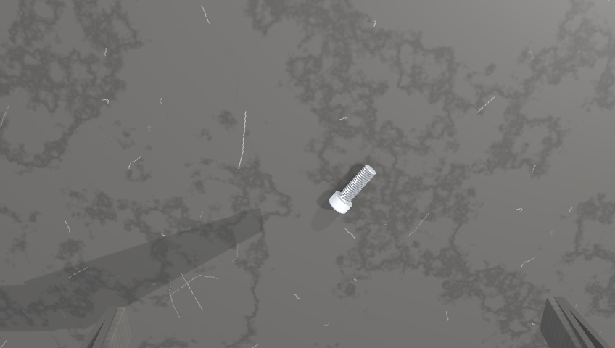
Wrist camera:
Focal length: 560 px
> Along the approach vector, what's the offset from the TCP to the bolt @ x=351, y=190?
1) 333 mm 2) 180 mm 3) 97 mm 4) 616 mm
3
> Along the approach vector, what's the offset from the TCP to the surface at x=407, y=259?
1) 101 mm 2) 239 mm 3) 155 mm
1
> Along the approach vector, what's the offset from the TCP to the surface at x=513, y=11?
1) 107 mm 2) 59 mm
1
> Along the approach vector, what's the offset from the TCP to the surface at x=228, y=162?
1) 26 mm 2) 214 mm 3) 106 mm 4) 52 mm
3
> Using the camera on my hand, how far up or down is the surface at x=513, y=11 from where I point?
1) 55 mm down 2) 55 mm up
2
